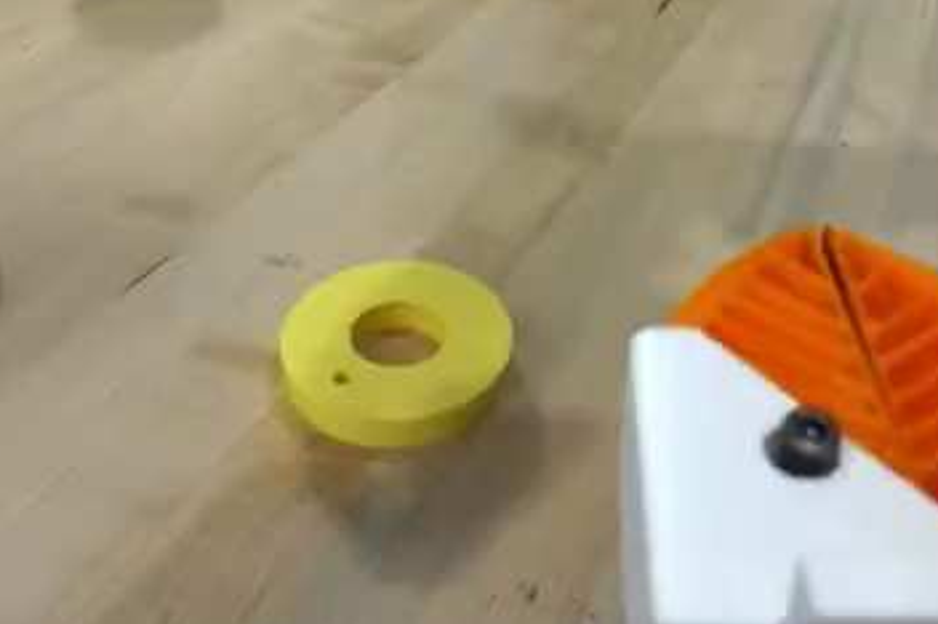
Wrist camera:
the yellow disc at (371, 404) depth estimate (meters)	0.346
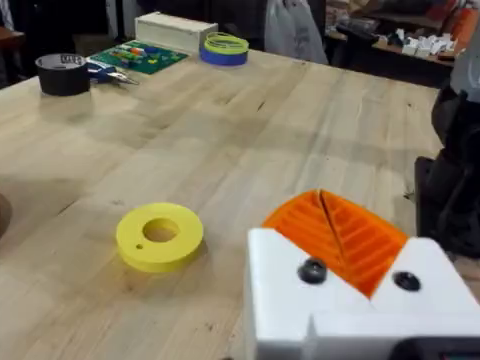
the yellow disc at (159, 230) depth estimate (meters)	0.393
